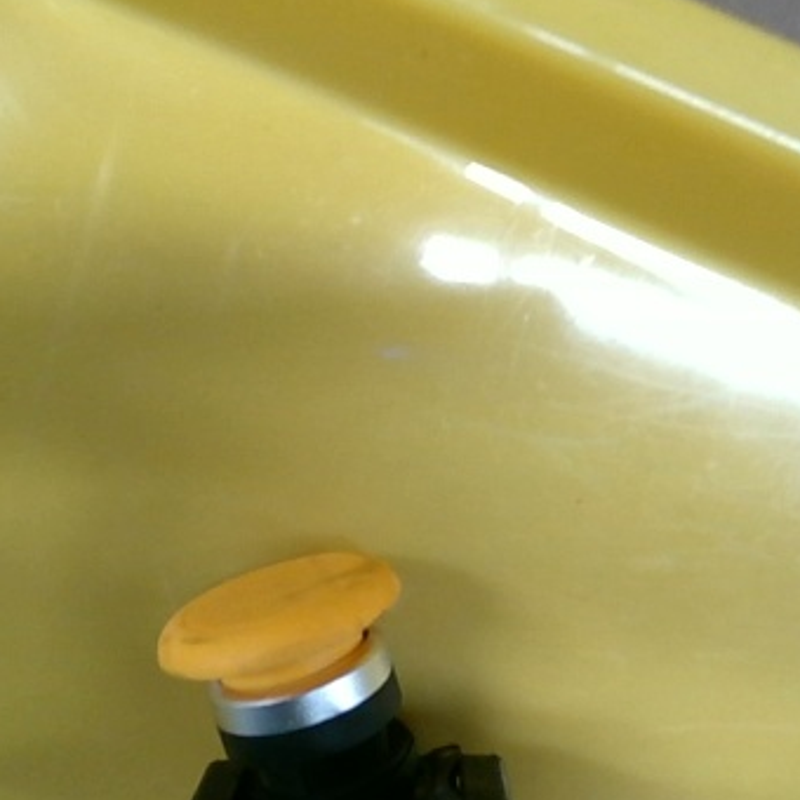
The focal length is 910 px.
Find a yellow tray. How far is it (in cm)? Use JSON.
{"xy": [118, 262], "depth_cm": 15.2}
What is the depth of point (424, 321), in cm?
15.1
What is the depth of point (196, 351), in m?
0.154
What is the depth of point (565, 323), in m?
0.151
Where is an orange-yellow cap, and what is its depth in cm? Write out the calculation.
Position in the image: (276, 629)
Endpoints: (158, 660), (394, 601)
Span in the image = sqrt((394 - 158)^2 + (660 - 601)^2) = 243 px
True span ≈ 3.6 cm
Depth = focal length * true span / span in the image = 910 * 3.6 / 243 = 13.5 cm
